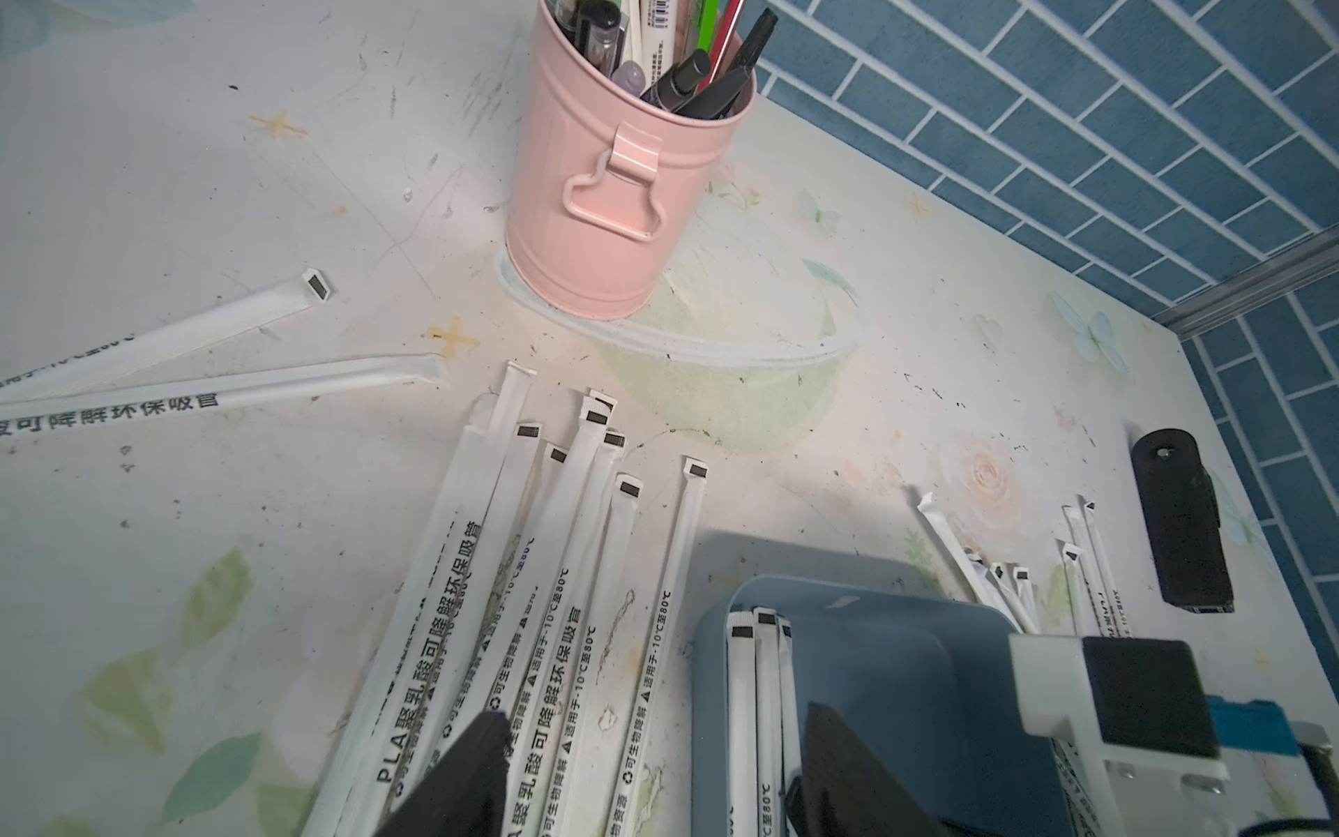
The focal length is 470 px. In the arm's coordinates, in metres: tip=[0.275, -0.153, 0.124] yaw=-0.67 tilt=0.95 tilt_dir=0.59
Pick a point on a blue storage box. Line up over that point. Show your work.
Blue storage box: pixel (904, 660)
Spot straight below the gripper: (541, 692)
Offset right in the picture: about 0.203 m
Offset up in the picture: about 0.013 m
Picture right, in the arm's axes = (cos(yaw), sin(yaw)) = (cos(-0.67), sin(-0.67)) = (0.784, -0.621)
Picture up, in the arm's axes = (-sin(yaw), cos(yaw)) = (0.621, 0.784)
Move = offset right * picture right + offset up * picture up = 0.203 * (0.784, -0.621) + 0.013 * (0.621, 0.784) = (0.167, -0.116) m
Goal = tip + move = (0.275, -0.153) + (0.167, -0.116) = (0.442, -0.269) m
Distance to move = sqrt(0.167^2 + (-0.116)^2) = 0.203 m
Lined up already (within 0.02 m)? 0.203 >= 0.02, so no
